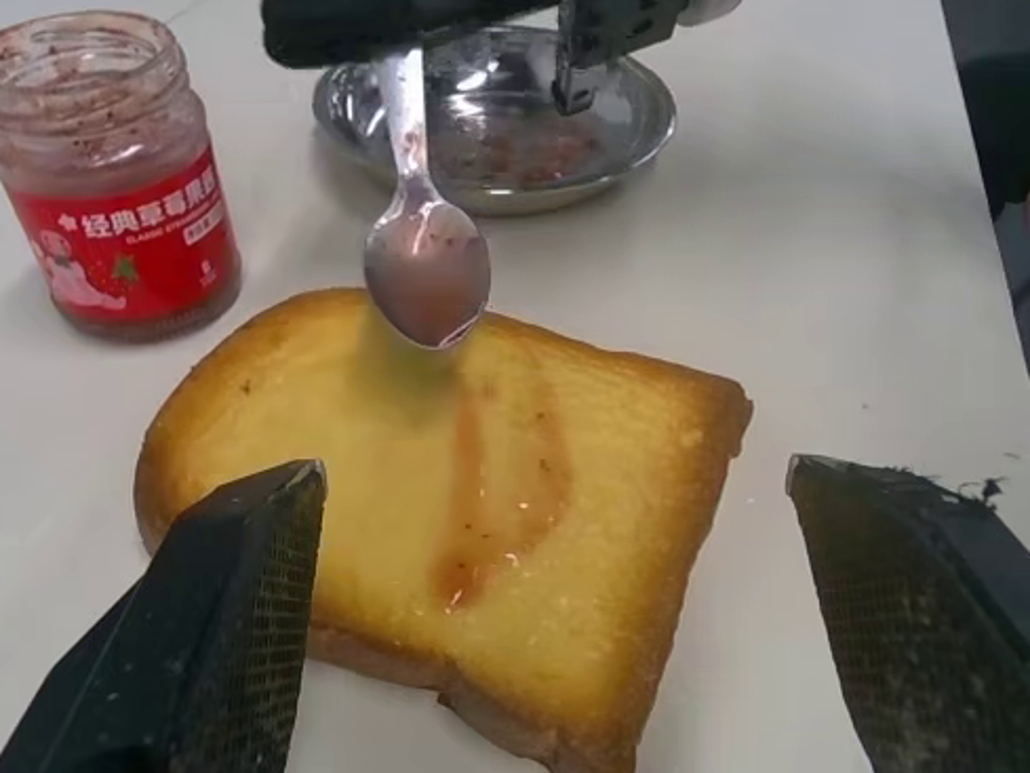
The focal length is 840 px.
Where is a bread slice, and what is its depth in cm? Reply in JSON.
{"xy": [525, 479], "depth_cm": 19.2}
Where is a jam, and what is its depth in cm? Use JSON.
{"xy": [100, 148], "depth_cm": 20.9}
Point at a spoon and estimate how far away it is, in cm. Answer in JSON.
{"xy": [428, 258], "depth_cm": 18.3}
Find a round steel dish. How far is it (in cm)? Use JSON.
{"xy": [506, 154], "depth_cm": 32.5}
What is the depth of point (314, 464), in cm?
10.1
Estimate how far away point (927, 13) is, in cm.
44.6
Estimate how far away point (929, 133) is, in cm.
35.2
